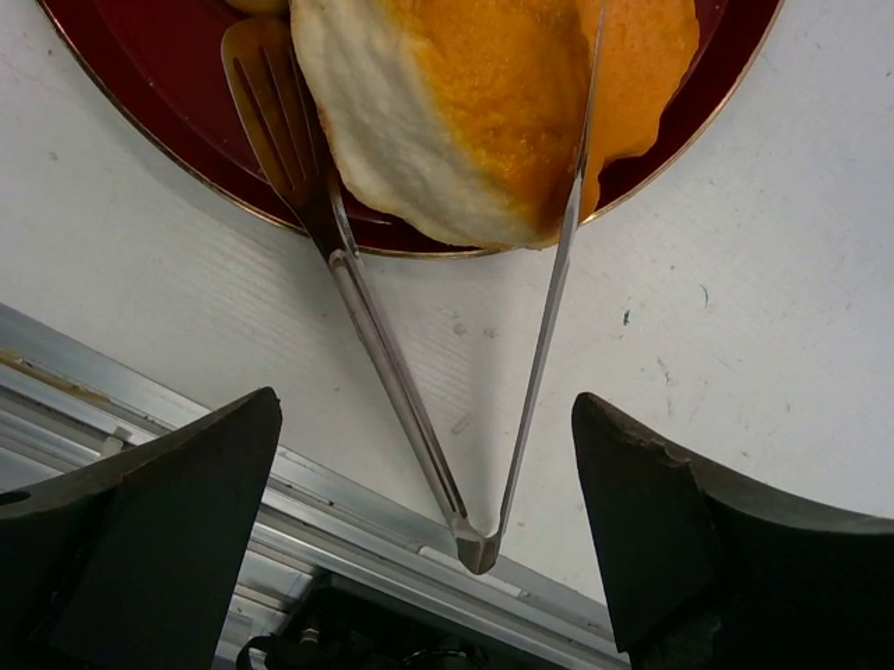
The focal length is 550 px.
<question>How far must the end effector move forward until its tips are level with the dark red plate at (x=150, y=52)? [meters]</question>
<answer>0.138</answer>
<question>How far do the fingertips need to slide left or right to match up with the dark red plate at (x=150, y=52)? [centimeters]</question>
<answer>11.0 to the left</answer>
